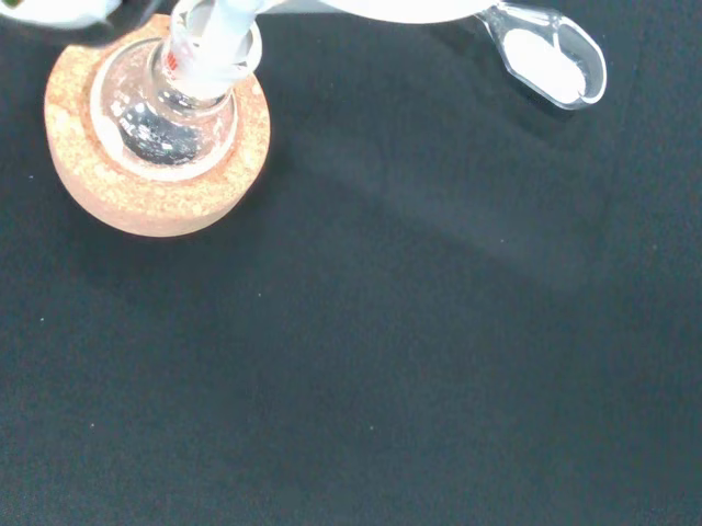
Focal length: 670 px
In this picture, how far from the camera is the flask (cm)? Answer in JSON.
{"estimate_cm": 22.7}
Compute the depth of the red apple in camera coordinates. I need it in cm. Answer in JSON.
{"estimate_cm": null}
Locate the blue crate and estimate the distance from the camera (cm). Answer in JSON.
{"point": null, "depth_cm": null}
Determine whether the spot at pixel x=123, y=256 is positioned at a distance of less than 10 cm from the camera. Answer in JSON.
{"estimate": false}
